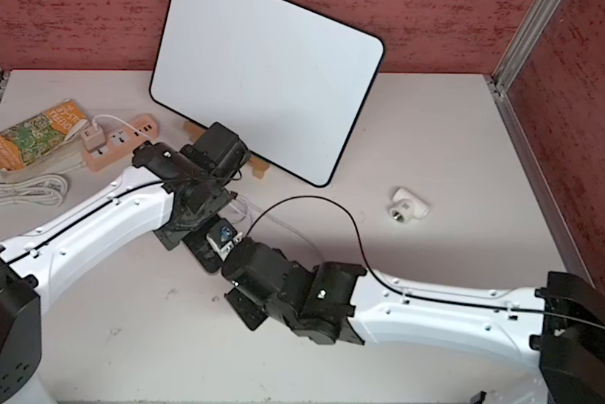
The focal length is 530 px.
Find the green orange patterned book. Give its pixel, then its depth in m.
(51, 141), 1.076 m
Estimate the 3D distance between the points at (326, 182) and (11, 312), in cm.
65.0
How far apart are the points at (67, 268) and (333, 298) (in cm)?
28.6
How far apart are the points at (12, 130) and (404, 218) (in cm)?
79.3
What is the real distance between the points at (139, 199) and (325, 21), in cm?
49.3
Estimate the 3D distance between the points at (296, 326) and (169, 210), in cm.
19.7
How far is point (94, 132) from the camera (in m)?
1.03
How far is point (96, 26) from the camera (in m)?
1.17
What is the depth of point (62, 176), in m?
1.03
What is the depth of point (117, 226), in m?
0.53
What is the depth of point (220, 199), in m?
0.77
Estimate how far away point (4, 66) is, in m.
1.26
